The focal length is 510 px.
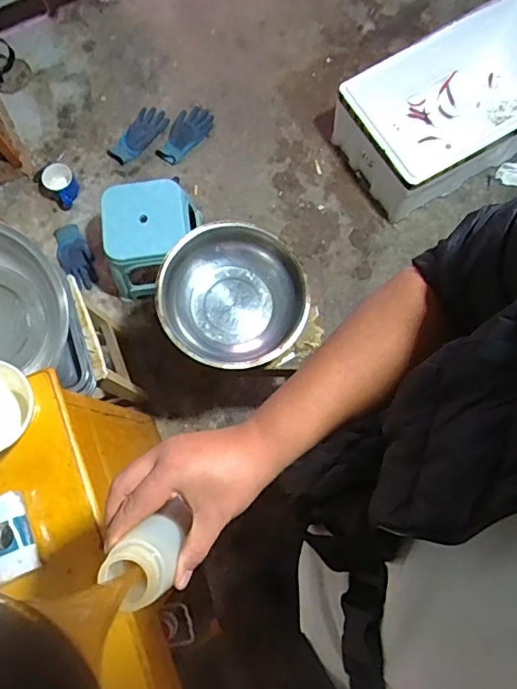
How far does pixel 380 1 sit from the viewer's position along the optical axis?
1927mm

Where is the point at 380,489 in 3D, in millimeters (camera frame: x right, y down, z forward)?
(80, 94, 337)

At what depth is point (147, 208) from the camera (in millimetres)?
1462

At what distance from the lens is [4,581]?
27.53 inches

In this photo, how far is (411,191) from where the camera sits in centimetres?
149.7

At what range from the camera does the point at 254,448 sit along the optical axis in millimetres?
438

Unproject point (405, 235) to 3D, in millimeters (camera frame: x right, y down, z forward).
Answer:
(480, -359, 1662)

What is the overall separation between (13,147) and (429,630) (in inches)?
75.48

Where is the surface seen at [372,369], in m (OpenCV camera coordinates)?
(0.097, 0.020, 0.434)

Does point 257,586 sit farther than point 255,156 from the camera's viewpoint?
No

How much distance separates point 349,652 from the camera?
1.297 ft

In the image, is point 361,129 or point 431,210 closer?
point 361,129

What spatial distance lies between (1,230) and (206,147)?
3.455 ft

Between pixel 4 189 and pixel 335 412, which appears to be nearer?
pixel 335 412

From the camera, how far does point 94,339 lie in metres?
1.127

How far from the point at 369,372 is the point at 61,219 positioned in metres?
1.599

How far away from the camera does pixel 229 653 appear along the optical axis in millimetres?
1366

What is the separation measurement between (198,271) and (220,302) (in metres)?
0.090

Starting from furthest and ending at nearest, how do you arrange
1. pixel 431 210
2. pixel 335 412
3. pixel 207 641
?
pixel 431 210 > pixel 207 641 > pixel 335 412

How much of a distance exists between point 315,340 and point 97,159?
1.142 m

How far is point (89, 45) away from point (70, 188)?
617 mm

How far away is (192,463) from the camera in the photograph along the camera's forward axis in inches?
16.84

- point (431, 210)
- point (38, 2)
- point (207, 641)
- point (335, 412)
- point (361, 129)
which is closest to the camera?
point (335, 412)
